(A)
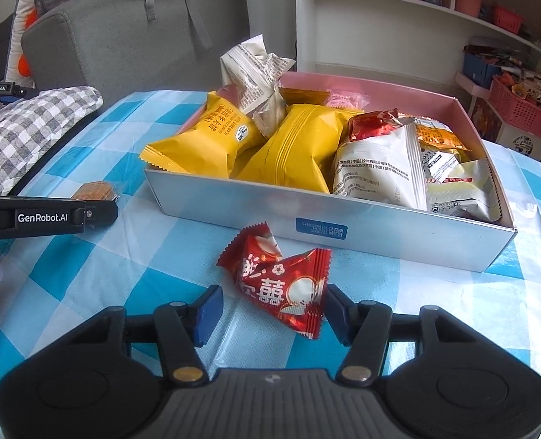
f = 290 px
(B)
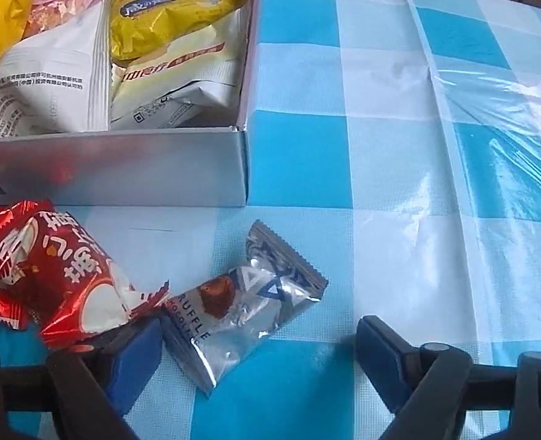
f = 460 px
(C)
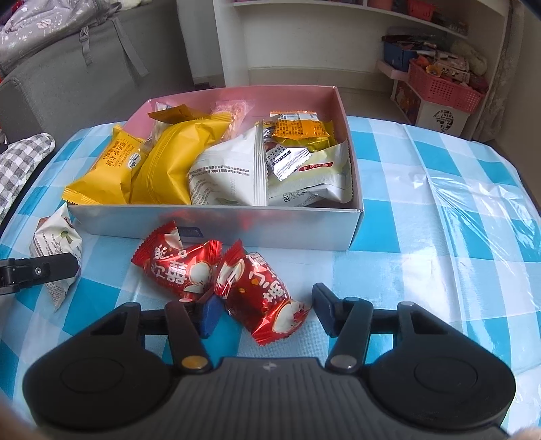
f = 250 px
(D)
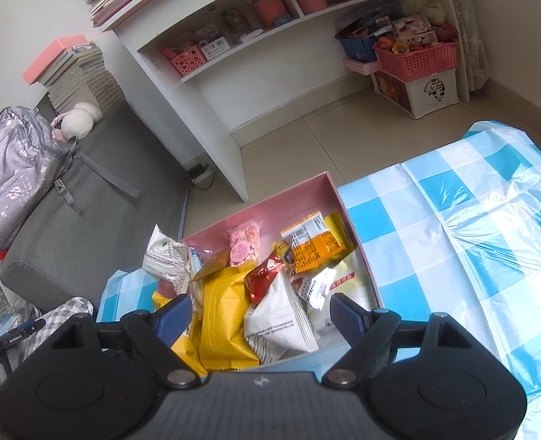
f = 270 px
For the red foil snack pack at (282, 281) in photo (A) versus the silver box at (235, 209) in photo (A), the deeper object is the silver box.
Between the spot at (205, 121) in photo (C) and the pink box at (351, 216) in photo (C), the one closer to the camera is the pink box at (351, 216) in photo (C).
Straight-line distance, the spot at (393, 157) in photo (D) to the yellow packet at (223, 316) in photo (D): 29.8in.
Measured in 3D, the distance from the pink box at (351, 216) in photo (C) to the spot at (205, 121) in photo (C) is 6.0in.
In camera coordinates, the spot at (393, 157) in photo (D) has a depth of 31.0in.
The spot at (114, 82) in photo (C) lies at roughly 19.1in from the camera.
